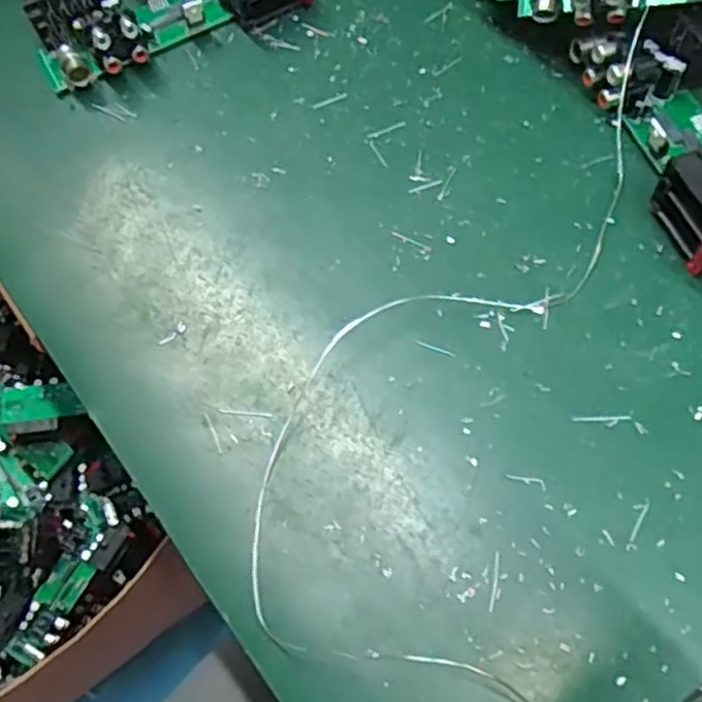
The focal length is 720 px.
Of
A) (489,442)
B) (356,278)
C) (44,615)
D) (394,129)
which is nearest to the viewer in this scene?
(489,442)

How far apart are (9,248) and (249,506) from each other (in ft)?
0.505

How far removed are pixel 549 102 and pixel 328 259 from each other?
13.1 centimetres

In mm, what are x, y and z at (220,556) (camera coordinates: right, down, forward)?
(-44, 70, 251)

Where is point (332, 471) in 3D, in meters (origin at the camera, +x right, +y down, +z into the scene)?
(-0.006, 0.044, 0.265)

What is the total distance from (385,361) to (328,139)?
115 mm

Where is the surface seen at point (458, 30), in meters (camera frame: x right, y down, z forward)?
(0.054, -0.162, 0.354)

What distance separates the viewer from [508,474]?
0.259m

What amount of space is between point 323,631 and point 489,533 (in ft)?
0.213

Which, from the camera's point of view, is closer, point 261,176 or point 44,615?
point 261,176

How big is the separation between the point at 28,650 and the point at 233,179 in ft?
1.706

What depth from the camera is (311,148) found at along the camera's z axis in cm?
32.7

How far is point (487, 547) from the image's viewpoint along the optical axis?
0.820ft

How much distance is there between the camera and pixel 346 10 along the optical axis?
0.365 m

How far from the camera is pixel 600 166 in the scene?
31.2cm

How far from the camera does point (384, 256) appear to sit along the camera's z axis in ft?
0.989

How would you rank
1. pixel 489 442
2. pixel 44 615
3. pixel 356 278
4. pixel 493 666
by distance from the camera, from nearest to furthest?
1. pixel 493 666
2. pixel 489 442
3. pixel 356 278
4. pixel 44 615

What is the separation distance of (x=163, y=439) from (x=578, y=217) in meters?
0.192

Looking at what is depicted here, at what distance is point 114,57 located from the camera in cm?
34.4

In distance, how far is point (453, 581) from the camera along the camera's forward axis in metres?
0.246

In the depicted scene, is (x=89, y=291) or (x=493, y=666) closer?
(x=493, y=666)

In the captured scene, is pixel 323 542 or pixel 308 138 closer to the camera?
pixel 323 542

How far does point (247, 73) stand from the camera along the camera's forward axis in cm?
35.3
